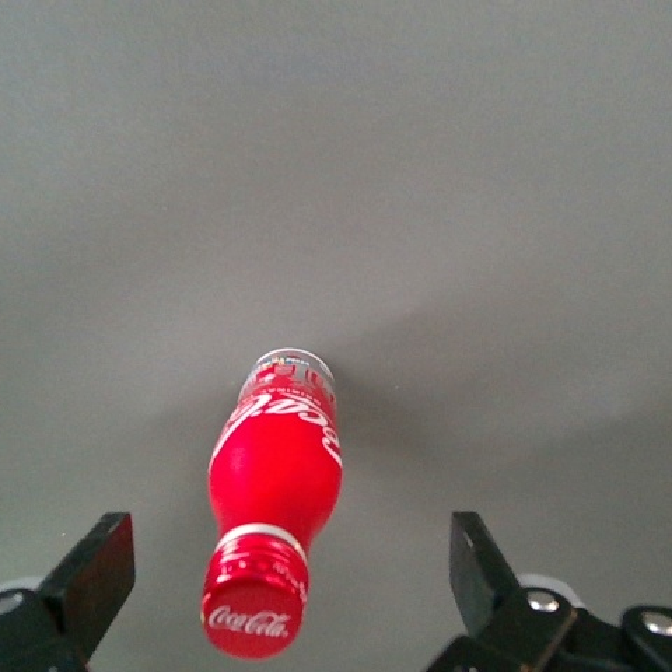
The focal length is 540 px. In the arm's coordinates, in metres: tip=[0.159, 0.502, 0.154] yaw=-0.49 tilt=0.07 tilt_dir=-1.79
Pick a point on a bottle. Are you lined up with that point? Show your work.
Bottle: pixel (275, 483)
Going straight down, the gripper lands at: (286, 522)
Gap right in the image ≈ -0.004 m
Gap up in the image ≈ 0.005 m
Image right, in the arm's axes = (cos(yaw), sin(yaw)) = (cos(-0.49), sin(-0.49)) = (0.882, -0.471)
Image up, in the arm's axes = (-sin(yaw), cos(yaw)) = (0.471, 0.882)
Move = gap right * image right + gap up * image up = -0.004 * (0.882, -0.471) + 0.005 * (0.471, 0.882) = (-0.001, 0.006) m
Goal = tip + move = (0.159, 0.502) + (-0.001, 0.006) = (0.158, 0.508) m
Distance to move = sqrt((-0.001)^2 + 0.006^2) = 0.006 m
Lined up (within 0.02 m)? 0.006 < 0.02, so yes
